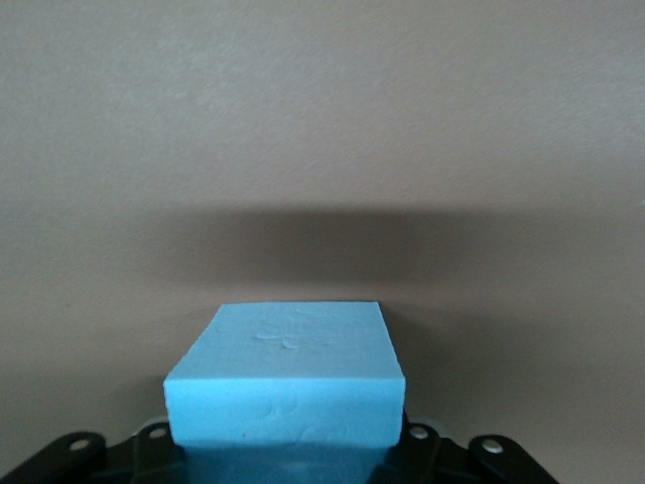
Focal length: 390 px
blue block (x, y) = (287, 375)
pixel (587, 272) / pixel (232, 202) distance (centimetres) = 14
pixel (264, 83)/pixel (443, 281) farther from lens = pixel (443, 281)
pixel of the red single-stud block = Not visible
